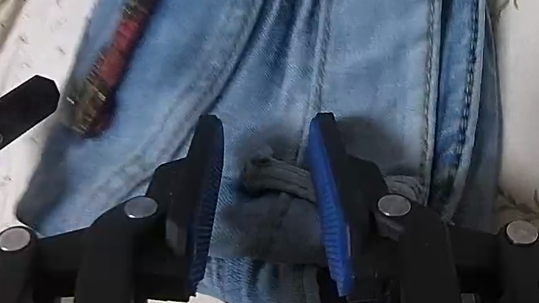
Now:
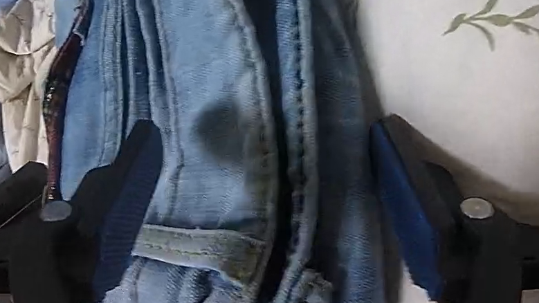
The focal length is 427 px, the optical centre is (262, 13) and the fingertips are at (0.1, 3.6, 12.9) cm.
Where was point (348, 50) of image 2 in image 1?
[492, 47]
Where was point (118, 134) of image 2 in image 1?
[234, 55]
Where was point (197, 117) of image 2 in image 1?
[355, 66]
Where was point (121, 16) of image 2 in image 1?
out of view
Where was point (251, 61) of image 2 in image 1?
[431, 32]
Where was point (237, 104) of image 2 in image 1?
[406, 64]
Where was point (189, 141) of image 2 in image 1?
[338, 86]
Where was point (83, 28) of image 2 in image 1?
out of view
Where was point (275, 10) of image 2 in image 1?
out of view
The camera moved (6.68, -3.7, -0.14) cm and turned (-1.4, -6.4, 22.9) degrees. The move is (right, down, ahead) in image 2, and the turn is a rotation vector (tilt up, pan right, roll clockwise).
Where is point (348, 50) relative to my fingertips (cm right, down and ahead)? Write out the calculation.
In image 1: (492, 47)
Lens distortion: too large to triangulate
Depth by eye ≈ 12.2 cm
Right of the camera = (x - centre x) · depth / focal length = (348 - 262) · 12.2 / 427 = 2.5 cm
Down from the camera = (y - centre y) · depth / focal length = (50 - 13) · 12.2 / 427 = 1.1 cm
From the fingertips = (right, down, depth) - fingertips = (2.5, 1.1, 12.2) - (0.1, 3.6, 12.9) = (2.4, -2.5, -0.7) cm
Would closing now pinch that exact spot? no
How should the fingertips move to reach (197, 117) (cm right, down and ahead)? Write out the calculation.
In image 1: (355, 66)
Lens distortion: small
With the camera's turn undone = (355, 66) rotated by (1.4, 6.4, -22.9) degrees = (417, 6)
Disparity in x = 417 - 197 = 220 px
Pixels from centre = 417 - 262 = 155 px
Depth = (focal length · move right - pixels from centre · move ahead) / disparity = (427 · 6.68 - 155 · (-0.14)) / 220 = (2852.36 - (-21.7)) / 220 = 2874.06 / 220 = 13.1 cm
Right of the camera = (x - centre x) · depth / focal length = (197 - 262) · 13.1 / 427 = -2.0 cm
Down from the camera = (y - centre y) · depth / focal length = (117 - 13) · 13.1 / 427 = 3.2 cm
From the fingertips = (right, down, depth) - fingertips = (-2.0, 3.2, 13.1) - (0.1, 3.6, 12.9) = (-2.1, -0.4, 0.2) cm
Would closing now pinch that exact spot? maybe
